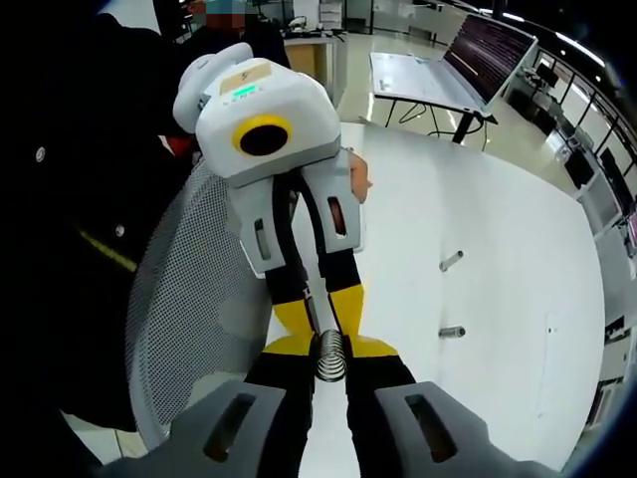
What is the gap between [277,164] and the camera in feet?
0.369

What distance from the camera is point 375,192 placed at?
37.4cm

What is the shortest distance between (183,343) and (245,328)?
111mm

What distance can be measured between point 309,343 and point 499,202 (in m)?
0.512

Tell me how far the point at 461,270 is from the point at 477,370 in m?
0.179

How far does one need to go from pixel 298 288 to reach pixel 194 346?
209mm

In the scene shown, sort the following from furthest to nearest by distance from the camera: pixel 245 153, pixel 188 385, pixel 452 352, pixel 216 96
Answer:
1. pixel 452 352
2. pixel 188 385
3. pixel 245 153
4. pixel 216 96

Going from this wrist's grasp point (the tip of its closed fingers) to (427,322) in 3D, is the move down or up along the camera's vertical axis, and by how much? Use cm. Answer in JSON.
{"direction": "down", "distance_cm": 5.6}

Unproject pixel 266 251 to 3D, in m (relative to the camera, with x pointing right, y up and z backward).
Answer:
(-0.039, -0.005, -0.130)

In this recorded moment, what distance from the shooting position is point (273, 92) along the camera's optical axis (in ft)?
0.221

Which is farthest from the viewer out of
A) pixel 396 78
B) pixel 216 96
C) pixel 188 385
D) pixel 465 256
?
pixel 396 78

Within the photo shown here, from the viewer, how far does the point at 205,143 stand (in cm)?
7.8

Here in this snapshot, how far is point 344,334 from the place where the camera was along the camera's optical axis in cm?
12.4

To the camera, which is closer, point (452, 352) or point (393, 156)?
point (452, 352)

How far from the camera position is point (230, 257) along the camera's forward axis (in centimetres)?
27.0

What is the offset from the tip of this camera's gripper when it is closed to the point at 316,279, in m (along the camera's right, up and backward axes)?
(-0.021, 0.008, -0.184)

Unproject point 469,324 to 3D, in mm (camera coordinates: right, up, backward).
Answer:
(229, -131, -267)

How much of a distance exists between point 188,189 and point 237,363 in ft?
0.878

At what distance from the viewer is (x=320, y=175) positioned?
12.6 cm

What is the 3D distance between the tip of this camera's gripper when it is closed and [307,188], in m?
0.098

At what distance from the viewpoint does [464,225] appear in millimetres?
342

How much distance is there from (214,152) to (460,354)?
378 mm

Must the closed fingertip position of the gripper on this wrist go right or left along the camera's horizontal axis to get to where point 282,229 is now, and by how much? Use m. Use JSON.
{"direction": "left", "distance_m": 0.034}

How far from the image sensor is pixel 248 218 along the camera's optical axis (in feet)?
0.424

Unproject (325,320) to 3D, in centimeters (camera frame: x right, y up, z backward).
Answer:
(-0.2, -10.8, -28.4)

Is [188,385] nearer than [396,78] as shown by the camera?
Yes

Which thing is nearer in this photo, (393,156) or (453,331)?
(453,331)
